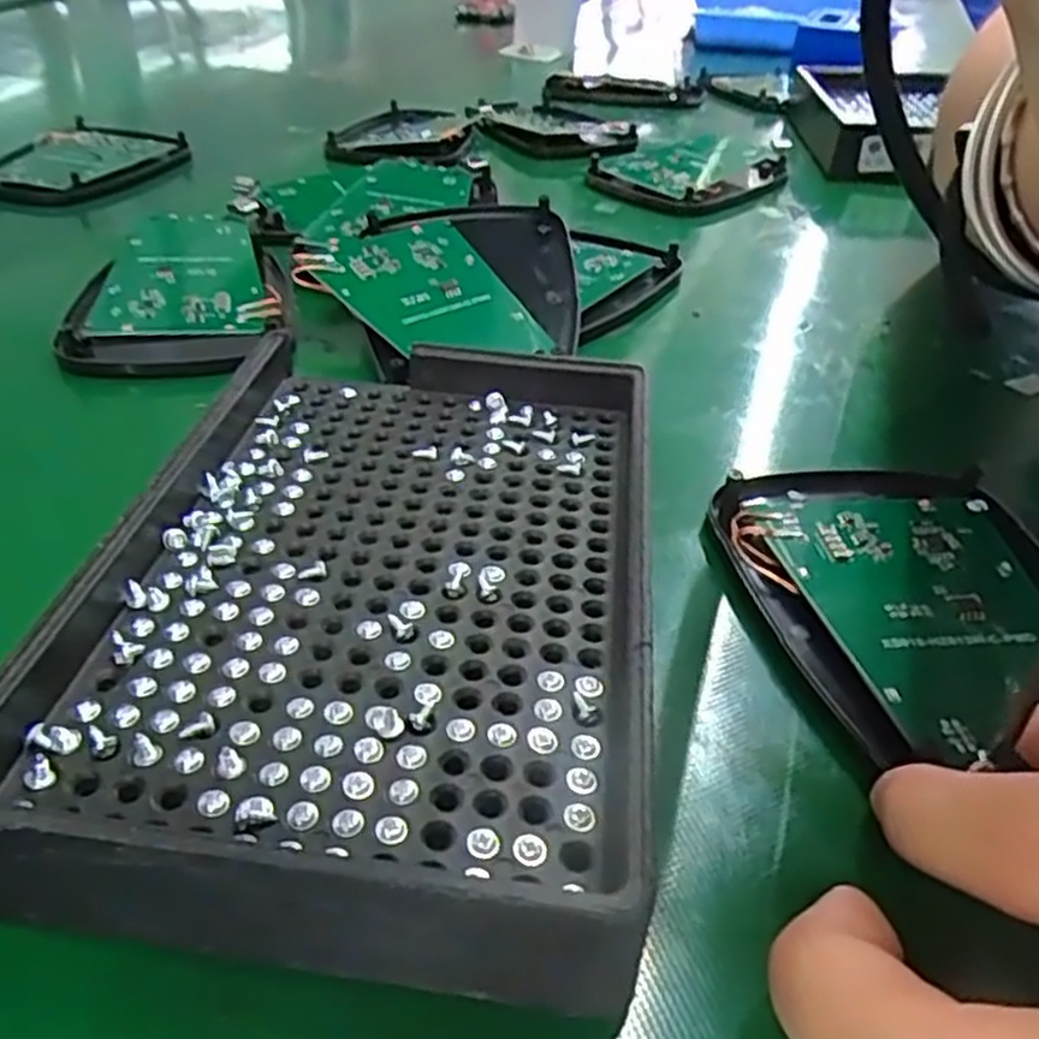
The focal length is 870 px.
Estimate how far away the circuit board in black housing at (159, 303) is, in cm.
26.7
